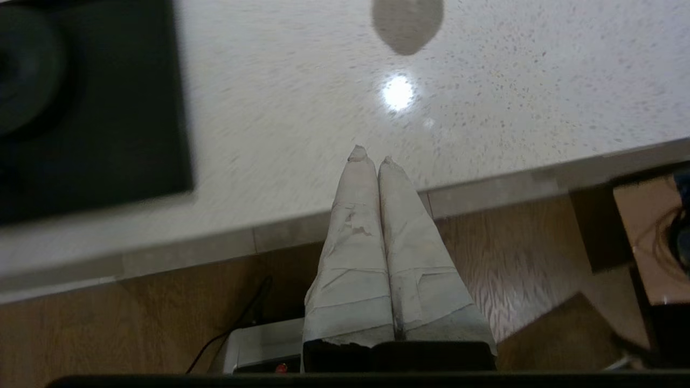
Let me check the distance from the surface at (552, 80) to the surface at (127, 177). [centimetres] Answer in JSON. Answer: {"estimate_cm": 40.9}
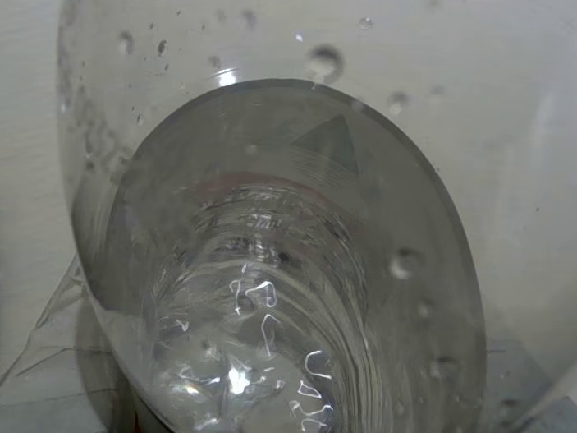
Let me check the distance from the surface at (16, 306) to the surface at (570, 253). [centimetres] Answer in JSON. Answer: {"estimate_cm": 29.6}
